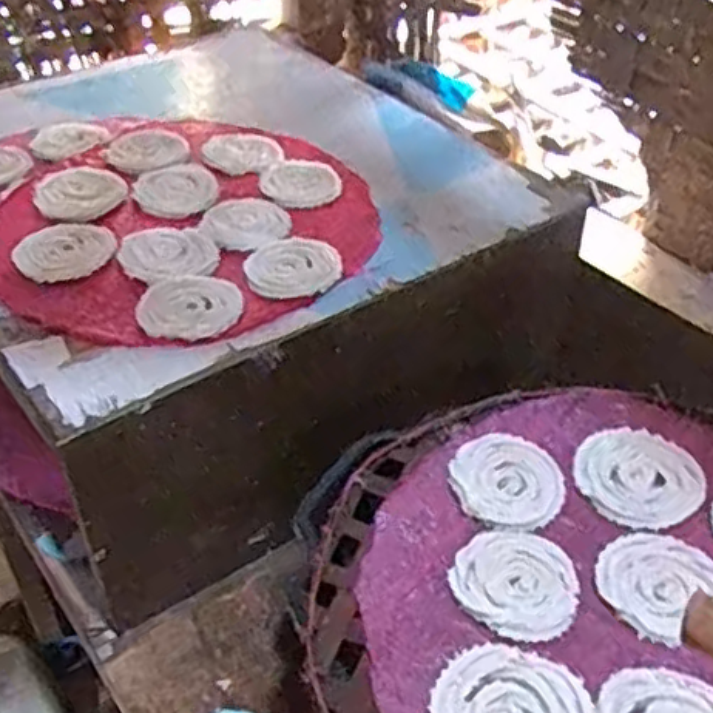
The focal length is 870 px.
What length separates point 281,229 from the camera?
0.776m

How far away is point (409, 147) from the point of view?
0.925 meters

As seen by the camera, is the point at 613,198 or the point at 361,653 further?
the point at 613,198

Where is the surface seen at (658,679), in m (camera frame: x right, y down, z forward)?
(0.167, 0.179, 0.474)

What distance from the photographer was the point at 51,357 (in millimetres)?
647

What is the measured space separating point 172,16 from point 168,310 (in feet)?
2.803

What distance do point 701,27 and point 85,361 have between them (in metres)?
0.687

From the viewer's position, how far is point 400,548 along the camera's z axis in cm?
54.6

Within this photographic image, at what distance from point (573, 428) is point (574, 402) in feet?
0.080

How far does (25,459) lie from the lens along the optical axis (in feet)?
2.956

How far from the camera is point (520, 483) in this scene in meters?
0.584

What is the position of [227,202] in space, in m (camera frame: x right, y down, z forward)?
(-0.119, -0.142, 0.811)

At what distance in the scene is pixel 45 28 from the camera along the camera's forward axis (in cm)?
125.5

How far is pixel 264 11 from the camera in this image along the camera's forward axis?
1392 mm

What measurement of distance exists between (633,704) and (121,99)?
0.844 metres

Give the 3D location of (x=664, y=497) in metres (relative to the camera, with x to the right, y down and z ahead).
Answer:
(0.206, 0.095, 0.579)

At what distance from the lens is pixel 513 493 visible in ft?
1.897

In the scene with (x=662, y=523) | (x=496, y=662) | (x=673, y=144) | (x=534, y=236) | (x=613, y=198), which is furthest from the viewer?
(x=613, y=198)

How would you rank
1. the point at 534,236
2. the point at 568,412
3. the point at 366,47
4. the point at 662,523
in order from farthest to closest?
the point at 366,47
the point at 534,236
the point at 568,412
the point at 662,523

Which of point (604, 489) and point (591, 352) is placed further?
point (591, 352)

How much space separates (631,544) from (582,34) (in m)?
0.692

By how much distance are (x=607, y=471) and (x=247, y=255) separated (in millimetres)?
345
